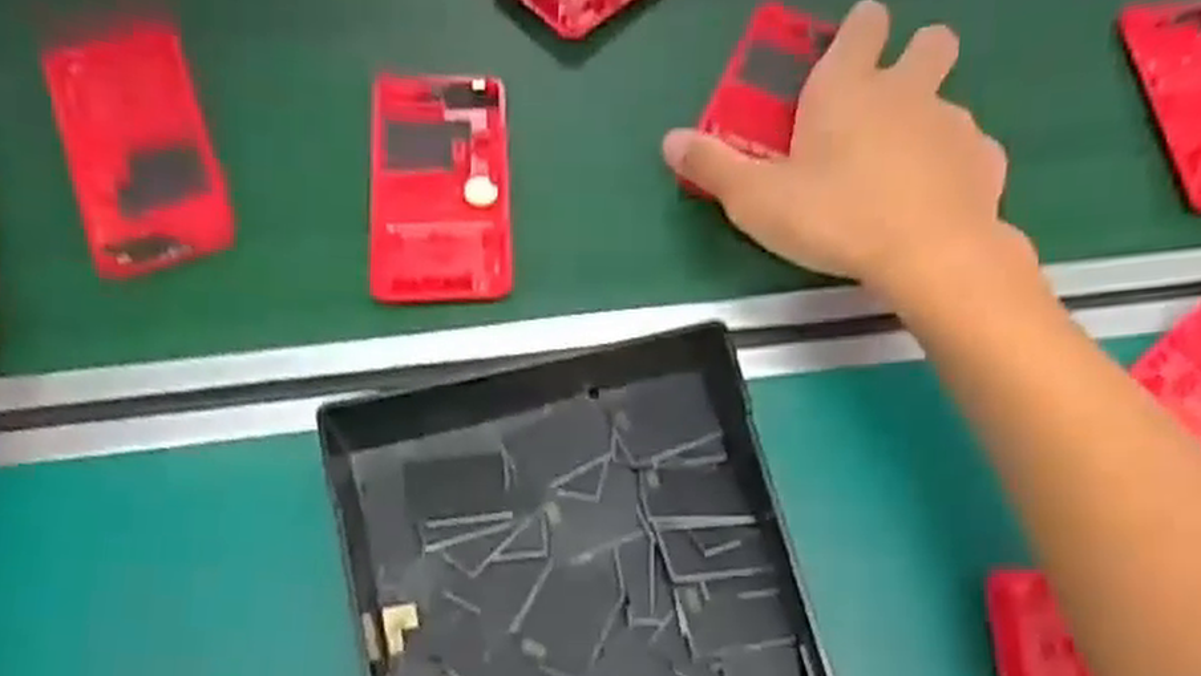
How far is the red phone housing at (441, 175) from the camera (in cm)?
48.7
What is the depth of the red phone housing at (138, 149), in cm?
49.3
